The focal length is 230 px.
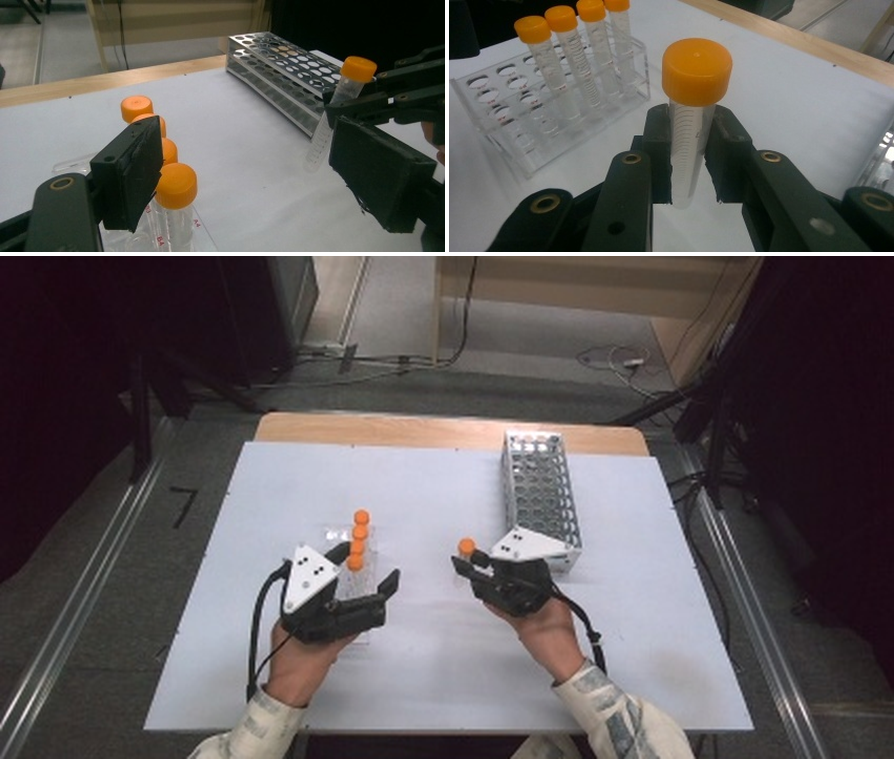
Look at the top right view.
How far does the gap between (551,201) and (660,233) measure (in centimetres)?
13.8

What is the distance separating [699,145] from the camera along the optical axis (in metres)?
0.085

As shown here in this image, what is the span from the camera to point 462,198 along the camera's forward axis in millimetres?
201

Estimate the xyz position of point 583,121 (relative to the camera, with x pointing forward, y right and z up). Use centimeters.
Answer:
(23.1, -9.0, 0.5)

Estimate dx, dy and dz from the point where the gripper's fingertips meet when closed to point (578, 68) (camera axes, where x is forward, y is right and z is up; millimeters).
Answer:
(85, -89, 56)

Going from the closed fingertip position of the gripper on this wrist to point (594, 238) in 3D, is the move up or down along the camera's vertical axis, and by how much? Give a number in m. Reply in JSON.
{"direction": "down", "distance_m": 0.016}

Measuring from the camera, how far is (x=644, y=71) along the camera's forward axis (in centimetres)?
24.7

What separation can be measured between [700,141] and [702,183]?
13.4 cm

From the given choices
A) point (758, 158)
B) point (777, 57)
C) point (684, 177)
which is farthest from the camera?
point (777, 57)

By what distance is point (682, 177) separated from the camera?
101 mm

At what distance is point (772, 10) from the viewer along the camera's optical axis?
1569 mm

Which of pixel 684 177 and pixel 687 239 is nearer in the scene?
pixel 684 177

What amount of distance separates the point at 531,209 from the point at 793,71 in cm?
34.2

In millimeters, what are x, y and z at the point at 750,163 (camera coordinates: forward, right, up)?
(75, 26, -12)

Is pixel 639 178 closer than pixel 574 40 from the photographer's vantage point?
Yes

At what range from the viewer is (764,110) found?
265 millimetres

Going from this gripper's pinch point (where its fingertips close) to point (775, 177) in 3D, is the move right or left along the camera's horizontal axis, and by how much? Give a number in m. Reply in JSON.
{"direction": "right", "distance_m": 0.020}

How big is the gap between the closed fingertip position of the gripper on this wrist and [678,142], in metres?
0.030

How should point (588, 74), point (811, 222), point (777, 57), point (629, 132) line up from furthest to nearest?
point (777, 57)
point (629, 132)
point (588, 74)
point (811, 222)

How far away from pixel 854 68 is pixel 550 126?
0.427 meters

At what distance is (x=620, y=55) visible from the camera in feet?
0.730

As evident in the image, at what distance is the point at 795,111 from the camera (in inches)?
10.40

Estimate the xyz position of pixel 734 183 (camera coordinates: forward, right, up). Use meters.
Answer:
(0.080, 0.022, -0.020)

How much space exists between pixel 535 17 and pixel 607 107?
4.29 inches

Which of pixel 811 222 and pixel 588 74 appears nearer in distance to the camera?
pixel 811 222

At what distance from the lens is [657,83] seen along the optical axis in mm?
299

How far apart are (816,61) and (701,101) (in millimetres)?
346
